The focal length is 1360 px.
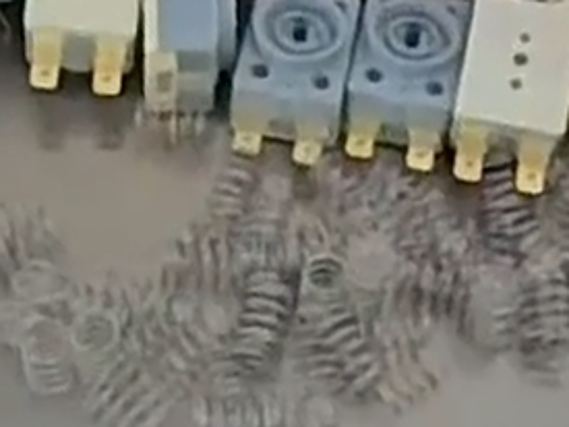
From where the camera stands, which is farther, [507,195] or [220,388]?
[507,195]

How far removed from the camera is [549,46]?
327mm

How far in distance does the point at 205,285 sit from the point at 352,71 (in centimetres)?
6.4

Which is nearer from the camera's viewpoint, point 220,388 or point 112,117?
point 220,388

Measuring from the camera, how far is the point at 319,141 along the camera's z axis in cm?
32.7

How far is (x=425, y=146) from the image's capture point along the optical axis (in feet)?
1.078

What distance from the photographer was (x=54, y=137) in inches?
13.84

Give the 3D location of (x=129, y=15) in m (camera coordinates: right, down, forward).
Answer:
(-0.038, -0.048, 0.331)

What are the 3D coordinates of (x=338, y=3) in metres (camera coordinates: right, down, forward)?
(0.013, -0.052, 0.337)

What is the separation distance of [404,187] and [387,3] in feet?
0.158

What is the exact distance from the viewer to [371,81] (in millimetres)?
327

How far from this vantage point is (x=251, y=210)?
0.319m

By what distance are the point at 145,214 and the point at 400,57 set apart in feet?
0.244

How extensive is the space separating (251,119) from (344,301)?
0.177 feet

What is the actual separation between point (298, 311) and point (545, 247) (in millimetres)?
62

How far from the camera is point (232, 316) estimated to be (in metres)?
0.301

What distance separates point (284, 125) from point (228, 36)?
0.025m

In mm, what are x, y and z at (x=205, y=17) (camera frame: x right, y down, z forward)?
(-19, -46, 324)

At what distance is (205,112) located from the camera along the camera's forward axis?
13.13 inches

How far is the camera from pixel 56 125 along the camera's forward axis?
1.157 feet

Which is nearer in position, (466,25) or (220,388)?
(220,388)
